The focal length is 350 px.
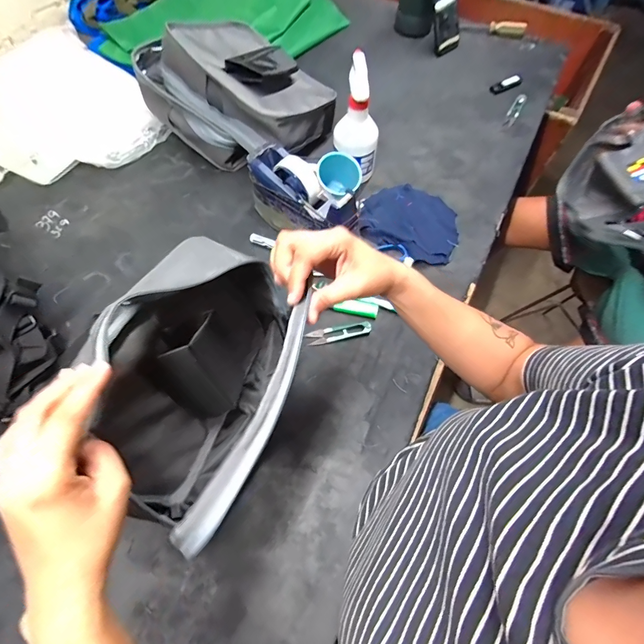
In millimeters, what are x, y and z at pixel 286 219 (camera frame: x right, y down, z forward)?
(-60, -173, 584)

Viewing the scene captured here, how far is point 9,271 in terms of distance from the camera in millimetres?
595

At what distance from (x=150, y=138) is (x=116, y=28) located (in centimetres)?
38.8

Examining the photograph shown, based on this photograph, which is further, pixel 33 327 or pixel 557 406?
pixel 33 327

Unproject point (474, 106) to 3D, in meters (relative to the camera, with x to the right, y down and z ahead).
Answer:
(0.336, -0.475, 0.763)

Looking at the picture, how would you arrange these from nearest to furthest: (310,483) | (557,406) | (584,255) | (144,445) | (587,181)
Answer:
(557,406) < (144,445) < (310,483) < (587,181) < (584,255)

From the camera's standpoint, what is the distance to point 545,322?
56.09 inches

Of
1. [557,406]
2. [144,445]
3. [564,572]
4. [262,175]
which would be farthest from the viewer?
[262,175]

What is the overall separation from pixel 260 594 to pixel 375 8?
1231 millimetres

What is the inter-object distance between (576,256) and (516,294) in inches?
30.74

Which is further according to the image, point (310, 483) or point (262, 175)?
point (262, 175)

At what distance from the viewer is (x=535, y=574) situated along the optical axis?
0.176 m

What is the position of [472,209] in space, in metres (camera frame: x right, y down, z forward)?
(0.277, -0.207, 0.639)

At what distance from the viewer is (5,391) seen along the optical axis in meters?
0.415

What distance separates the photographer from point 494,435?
0.818 ft

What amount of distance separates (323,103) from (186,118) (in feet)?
0.848

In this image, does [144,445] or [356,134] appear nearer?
[144,445]

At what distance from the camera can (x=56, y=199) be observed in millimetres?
664

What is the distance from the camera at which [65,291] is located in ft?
1.892

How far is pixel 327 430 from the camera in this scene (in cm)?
47.6

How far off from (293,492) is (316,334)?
222mm

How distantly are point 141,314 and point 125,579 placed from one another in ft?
1.036

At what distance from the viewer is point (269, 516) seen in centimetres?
43.0
